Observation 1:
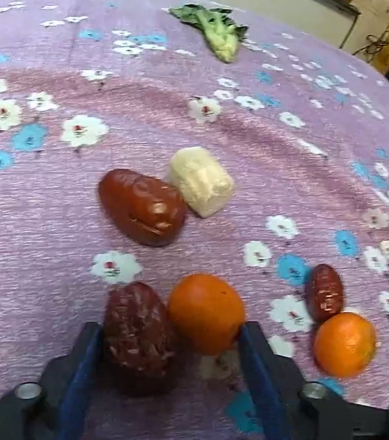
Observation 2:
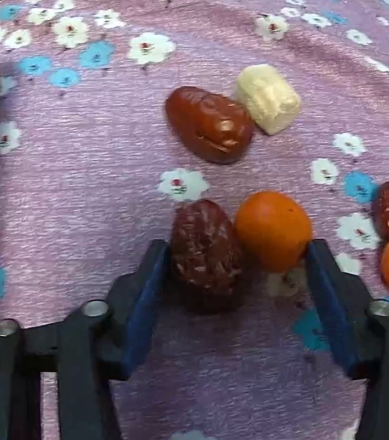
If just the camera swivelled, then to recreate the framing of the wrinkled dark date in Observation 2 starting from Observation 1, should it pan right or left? Left
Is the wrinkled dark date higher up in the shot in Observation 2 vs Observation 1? Yes
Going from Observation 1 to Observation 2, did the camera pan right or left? Left
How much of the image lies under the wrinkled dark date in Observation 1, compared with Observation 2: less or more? Less
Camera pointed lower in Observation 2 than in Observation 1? Yes
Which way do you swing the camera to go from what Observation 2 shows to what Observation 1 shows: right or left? Right
